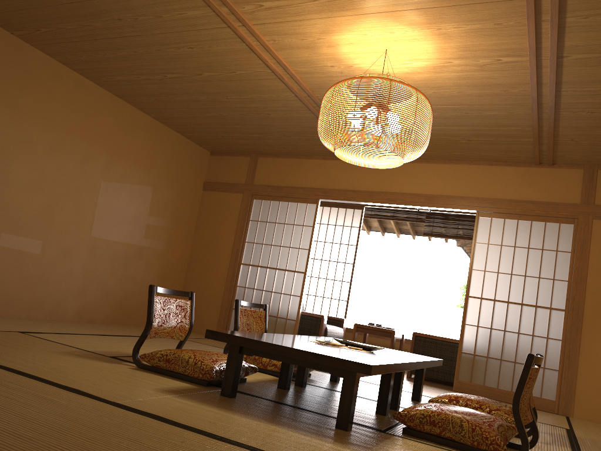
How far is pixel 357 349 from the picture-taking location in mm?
3514

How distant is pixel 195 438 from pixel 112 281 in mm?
4337

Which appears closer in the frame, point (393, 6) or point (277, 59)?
point (393, 6)

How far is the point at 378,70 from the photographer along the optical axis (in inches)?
162

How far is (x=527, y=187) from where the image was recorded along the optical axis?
552 cm

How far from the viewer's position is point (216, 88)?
16.6ft

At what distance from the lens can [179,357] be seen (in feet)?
10.7

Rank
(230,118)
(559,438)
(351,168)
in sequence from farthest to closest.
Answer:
(351,168) → (230,118) → (559,438)

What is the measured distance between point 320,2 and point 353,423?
258cm

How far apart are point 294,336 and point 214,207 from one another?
377cm

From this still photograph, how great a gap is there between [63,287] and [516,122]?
4695 mm

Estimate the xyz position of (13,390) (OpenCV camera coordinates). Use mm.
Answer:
(-1253, 674, 2274)

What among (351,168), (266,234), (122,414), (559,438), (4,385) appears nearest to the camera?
(122,414)

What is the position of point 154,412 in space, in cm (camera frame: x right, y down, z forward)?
(-65, 78, 231)

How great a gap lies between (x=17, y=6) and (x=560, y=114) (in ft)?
14.6

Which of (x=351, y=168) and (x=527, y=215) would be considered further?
(x=351, y=168)

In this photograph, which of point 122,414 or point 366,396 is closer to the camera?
point 122,414

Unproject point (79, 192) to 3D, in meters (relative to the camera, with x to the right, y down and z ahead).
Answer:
(-2.32, -0.46, 5.46)

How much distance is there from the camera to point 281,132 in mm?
5992

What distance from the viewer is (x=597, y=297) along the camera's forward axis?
5.05m

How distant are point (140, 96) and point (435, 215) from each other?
4.39m

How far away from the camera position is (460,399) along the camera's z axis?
353cm

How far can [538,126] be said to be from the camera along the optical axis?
181 inches
